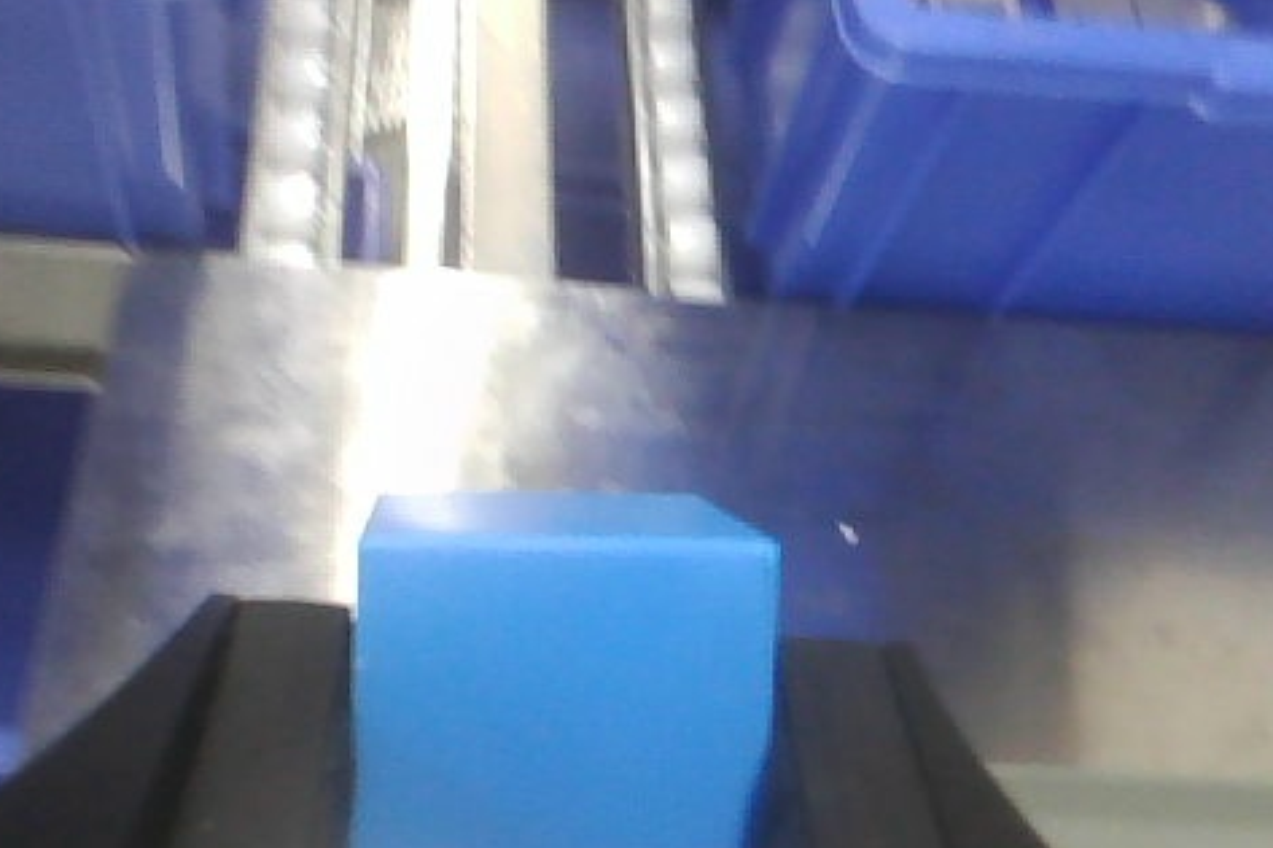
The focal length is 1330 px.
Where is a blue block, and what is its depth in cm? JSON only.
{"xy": [566, 677], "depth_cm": 10.4}
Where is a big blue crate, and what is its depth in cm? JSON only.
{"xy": [1050, 160], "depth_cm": 46.3}
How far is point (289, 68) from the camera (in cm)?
58.4
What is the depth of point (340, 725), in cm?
10.5
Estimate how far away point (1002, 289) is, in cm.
52.6
